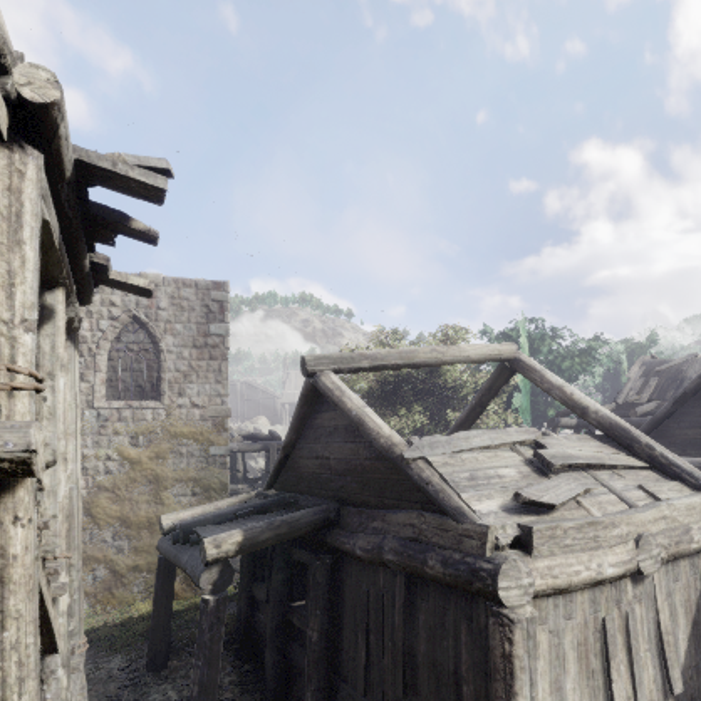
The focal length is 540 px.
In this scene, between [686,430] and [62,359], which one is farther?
[686,430]

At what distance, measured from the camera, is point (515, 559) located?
5.89 metres

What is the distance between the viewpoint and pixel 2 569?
12.8 ft

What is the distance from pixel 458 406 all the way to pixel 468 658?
2497cm

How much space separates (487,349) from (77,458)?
7991mm

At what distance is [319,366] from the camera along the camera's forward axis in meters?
10.2

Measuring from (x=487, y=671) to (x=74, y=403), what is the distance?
6.88 metres

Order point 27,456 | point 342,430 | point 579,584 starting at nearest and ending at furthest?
point 27,456, point 579,584, point 342,430

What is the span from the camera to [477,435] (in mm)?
8425

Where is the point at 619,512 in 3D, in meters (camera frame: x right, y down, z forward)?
(3.87, 2.33, 7.08)

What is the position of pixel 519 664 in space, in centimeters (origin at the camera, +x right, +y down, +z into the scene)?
(185, 345, 541)

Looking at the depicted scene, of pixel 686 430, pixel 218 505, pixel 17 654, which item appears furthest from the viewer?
pixel 686 430

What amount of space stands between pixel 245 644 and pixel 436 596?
836 centimetres

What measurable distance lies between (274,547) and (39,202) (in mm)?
9607

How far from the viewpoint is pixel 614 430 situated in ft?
31.4

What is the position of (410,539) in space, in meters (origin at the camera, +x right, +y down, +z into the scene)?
(0.89, 2.74, 7.46)

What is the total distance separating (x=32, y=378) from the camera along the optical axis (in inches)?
172

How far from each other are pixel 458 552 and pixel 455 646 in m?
1.14

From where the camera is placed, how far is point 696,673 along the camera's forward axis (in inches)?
275

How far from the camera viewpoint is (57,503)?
6.19 meters

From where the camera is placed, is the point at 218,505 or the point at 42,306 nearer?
the point at 42,306

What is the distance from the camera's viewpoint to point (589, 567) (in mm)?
6286
